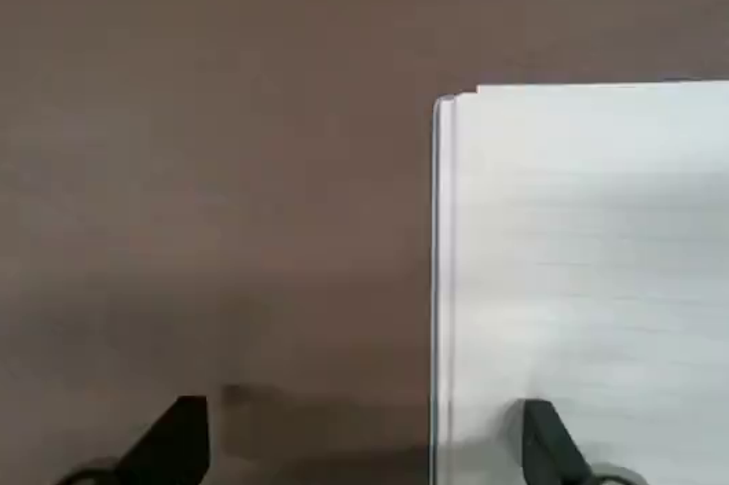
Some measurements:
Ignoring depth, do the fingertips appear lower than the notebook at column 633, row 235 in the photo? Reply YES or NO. YES
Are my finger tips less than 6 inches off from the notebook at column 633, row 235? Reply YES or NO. YES
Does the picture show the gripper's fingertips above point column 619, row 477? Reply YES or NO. YES
